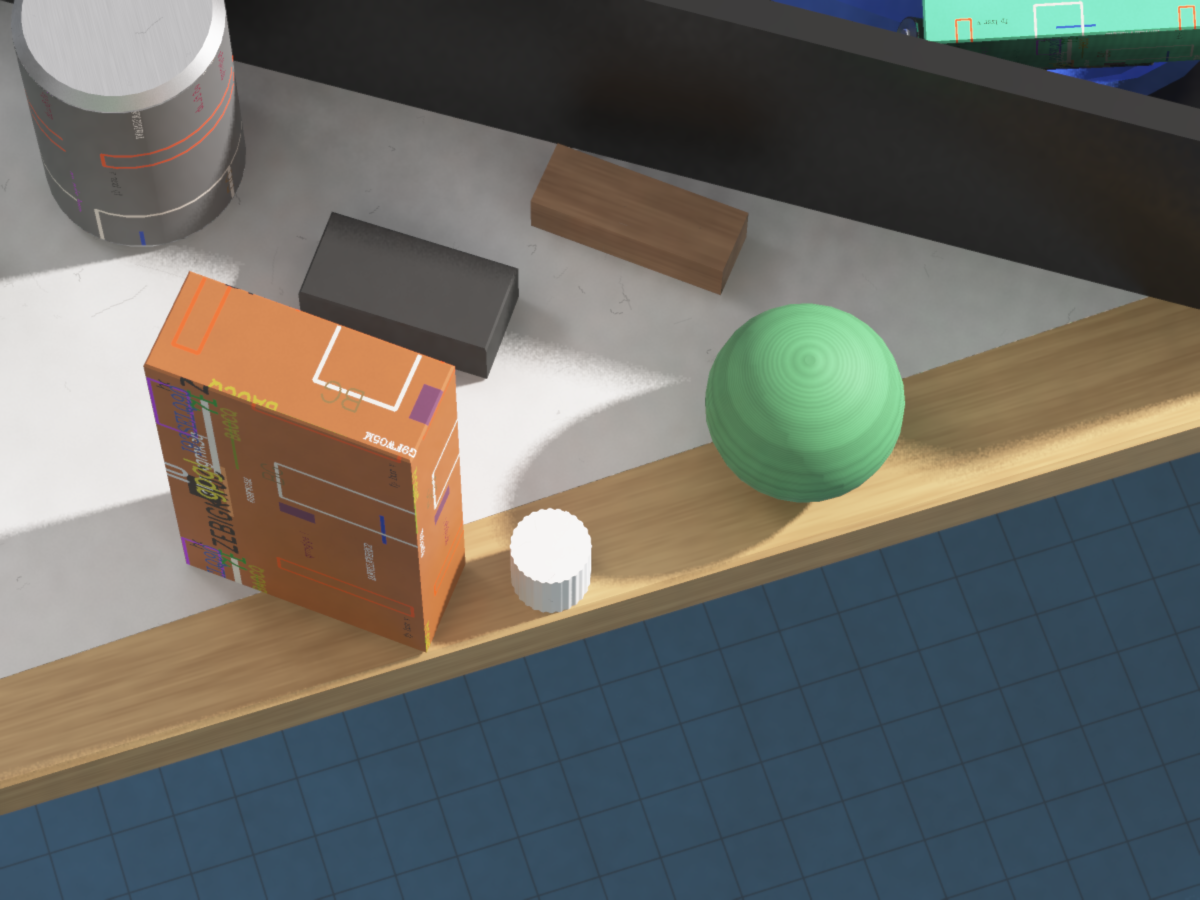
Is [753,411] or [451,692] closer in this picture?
[753,411]

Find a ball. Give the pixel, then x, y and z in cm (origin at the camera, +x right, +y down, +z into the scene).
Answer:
(804,402), at (7.0, -1.6, 139.7)

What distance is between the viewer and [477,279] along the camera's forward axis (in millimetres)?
1462

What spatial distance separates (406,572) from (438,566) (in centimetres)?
2.7

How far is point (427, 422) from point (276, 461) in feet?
0.209

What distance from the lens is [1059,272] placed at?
4.894ft

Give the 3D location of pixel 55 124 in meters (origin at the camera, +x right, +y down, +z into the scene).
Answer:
(-0.190, -0.113, 1.420)

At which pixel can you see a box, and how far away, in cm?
(411,293), 145.9 cm

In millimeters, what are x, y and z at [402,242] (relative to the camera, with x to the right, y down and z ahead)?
(-71, -75, 1468)

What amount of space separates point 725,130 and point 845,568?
0.816 metres

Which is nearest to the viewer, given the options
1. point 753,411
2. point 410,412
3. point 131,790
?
point 410,412

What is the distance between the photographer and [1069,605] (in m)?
2.250

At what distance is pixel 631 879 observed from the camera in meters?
2.183

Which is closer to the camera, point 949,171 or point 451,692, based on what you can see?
point 949,171

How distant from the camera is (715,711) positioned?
222.3cm

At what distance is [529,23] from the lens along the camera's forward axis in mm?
1437

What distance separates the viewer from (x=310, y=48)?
4.920 feet

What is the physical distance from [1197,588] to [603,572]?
0.876 meters

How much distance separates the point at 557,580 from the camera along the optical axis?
1412 millimetres
